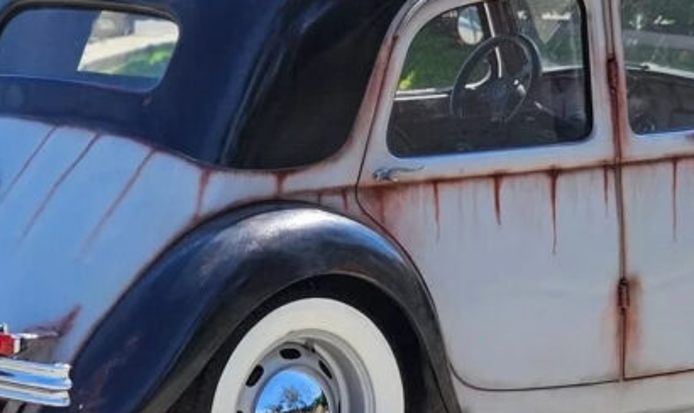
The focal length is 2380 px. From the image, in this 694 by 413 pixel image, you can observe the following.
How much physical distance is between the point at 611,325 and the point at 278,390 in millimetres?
1084

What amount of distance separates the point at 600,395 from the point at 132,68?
1.50 m

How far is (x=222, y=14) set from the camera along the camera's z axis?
5.93 meters

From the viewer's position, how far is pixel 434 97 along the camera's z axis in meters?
6.17

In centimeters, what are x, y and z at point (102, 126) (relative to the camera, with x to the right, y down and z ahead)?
(-61, -20, 598)

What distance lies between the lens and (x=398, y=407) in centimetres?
588

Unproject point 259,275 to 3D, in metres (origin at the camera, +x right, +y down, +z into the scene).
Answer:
(-0.20, 0.16, 5.56)

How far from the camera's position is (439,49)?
6.14 metres

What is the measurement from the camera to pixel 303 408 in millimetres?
5706

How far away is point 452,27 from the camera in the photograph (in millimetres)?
6156

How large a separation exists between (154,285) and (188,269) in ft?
0.28

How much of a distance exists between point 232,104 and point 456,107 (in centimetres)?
67

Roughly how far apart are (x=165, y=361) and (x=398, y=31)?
1.12 m

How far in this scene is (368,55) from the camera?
5983 mm

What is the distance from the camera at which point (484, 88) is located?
20.5 ft

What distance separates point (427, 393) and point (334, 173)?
1.98 feet

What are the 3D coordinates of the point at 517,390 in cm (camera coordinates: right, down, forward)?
(44, 47, 615)

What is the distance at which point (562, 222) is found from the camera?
6255 mm
